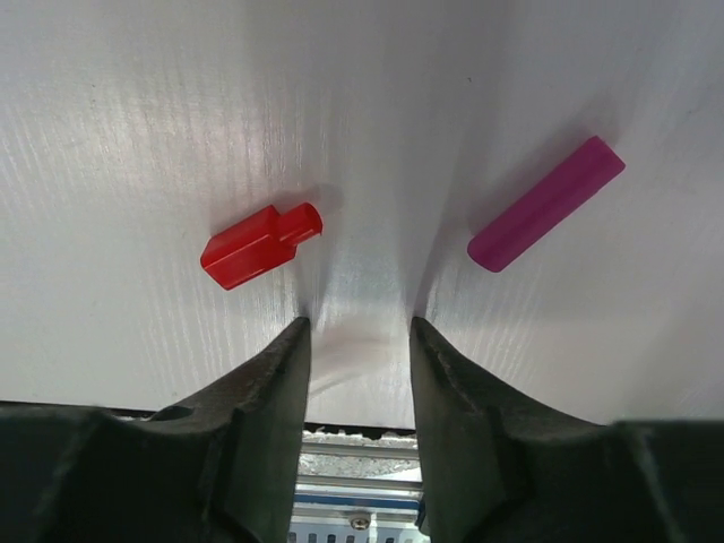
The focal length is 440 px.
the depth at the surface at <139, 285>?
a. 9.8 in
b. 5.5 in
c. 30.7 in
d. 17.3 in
b
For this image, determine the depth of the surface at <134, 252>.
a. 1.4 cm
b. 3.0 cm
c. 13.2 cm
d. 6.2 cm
c
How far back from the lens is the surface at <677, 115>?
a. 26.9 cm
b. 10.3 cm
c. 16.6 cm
b
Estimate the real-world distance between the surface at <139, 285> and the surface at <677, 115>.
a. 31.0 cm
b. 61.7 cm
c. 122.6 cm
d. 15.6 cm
d
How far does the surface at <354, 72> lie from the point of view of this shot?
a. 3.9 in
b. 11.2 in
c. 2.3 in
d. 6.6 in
a
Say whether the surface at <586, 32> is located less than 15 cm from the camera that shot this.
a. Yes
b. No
a
